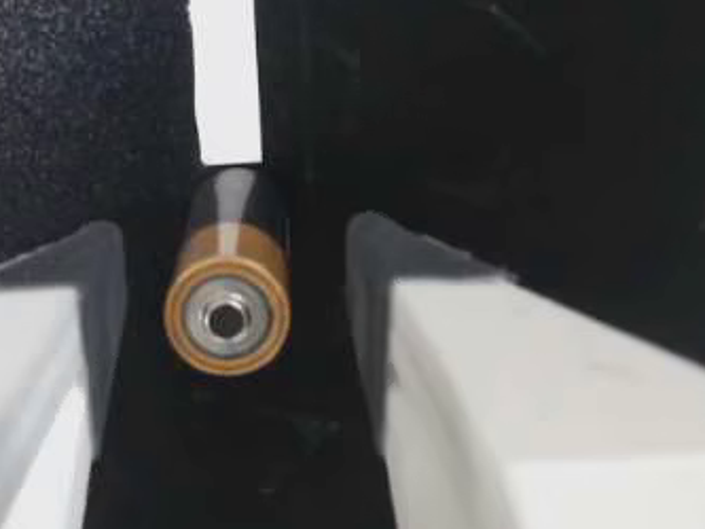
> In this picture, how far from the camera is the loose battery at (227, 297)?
150 millimetres
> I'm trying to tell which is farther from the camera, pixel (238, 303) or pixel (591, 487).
pixel (238, 303)
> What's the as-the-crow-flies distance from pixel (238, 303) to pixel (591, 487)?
87 millimetres
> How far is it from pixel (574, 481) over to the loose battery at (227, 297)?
87 millimetres
